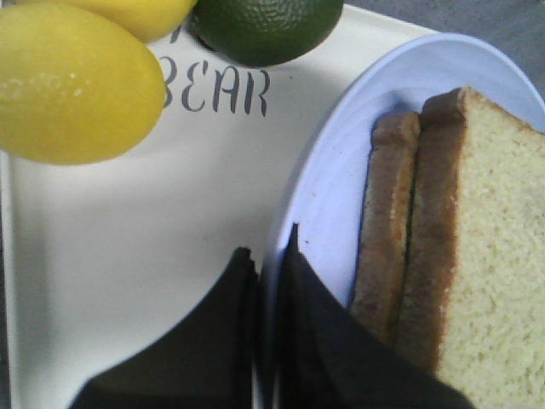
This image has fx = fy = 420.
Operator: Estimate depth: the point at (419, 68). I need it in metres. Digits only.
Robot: 0.181
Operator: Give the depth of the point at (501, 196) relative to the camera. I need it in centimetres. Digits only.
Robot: 16.8
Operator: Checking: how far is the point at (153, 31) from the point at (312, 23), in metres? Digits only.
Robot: 0.086
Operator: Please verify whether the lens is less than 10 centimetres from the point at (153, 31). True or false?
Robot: False.
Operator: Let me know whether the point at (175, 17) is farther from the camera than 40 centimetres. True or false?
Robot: False.
